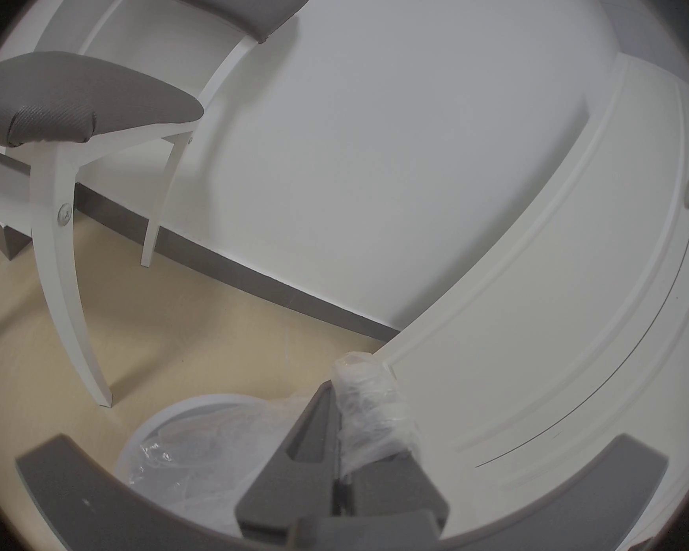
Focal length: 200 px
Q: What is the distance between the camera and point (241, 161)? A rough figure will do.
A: 41 cm
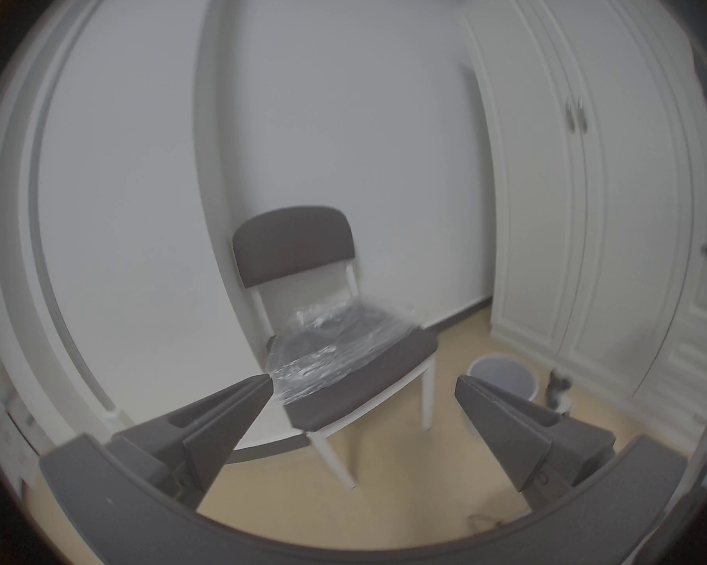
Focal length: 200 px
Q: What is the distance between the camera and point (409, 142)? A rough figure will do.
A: 75 cm
